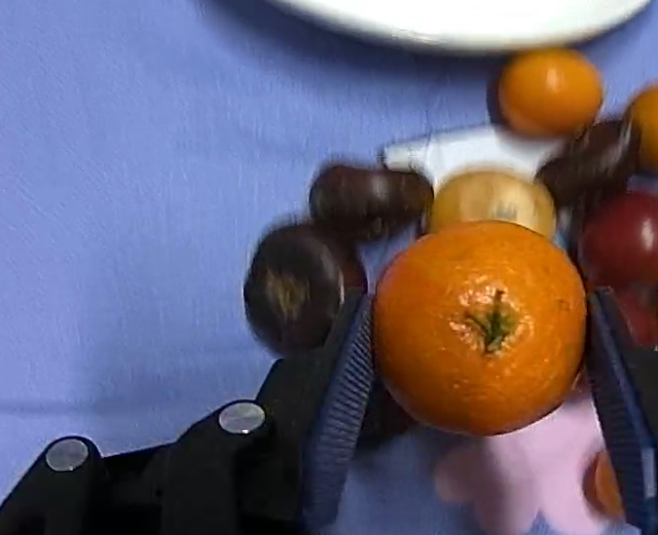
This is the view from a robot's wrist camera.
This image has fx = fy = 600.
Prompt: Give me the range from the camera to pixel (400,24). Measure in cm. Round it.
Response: 19 centimeters

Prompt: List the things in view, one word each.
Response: Gripper, orange, chestnuts, cloth, dish

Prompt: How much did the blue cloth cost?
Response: Can't tell from the photo.

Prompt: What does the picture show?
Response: A black gripper holds an orange citrus fruit above a blue cloth scattered with other small fruits and dark brown objects, near a white dish.

